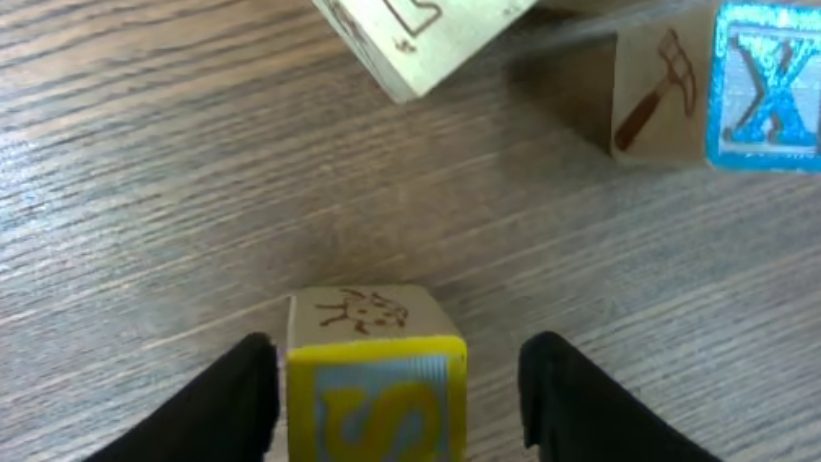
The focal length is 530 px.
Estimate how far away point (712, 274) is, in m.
0.130
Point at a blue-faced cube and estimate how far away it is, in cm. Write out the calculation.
Location: (734, 72)
Opposite edges: (727, 168), (739, 2)
Apparent span = √((739 - 727)² + (168 - 2)²) = 166 px
True span ≈ 2.9 cm
Distance = focal length · true span / apparent span = 530 · 2.9 / 166 = 9.3 cm
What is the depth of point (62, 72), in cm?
10.2
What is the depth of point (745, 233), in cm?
13.0
